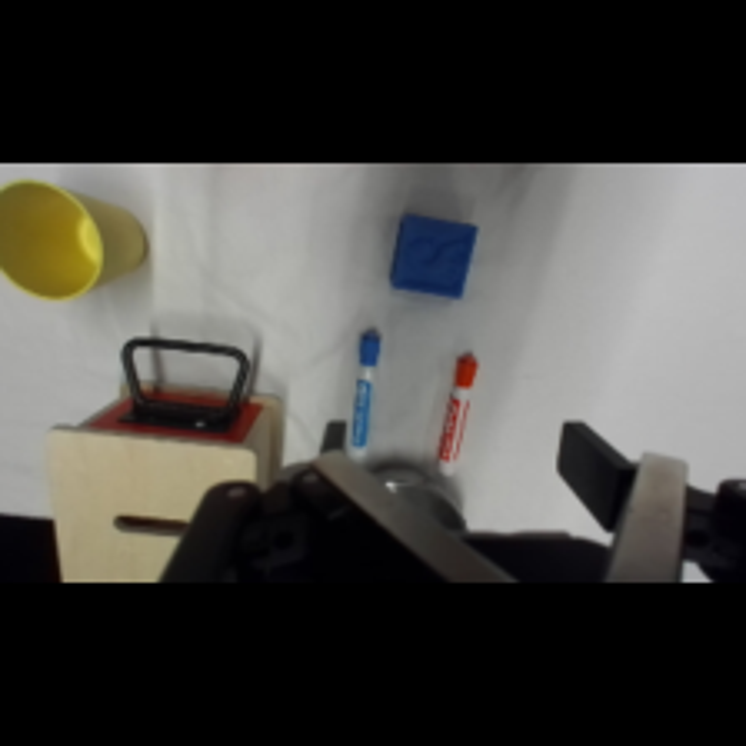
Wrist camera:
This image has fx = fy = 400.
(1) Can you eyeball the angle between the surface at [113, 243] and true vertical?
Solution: 8°
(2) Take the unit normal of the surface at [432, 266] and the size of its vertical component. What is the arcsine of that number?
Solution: 81°
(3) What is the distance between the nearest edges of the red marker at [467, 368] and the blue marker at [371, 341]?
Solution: 7 cm
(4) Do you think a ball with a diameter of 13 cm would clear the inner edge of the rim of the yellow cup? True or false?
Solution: false
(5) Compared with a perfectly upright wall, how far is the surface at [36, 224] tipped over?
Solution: 6°
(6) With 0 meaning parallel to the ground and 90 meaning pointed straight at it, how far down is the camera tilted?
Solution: 73°
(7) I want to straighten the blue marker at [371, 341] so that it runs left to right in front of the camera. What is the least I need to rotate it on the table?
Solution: 84°
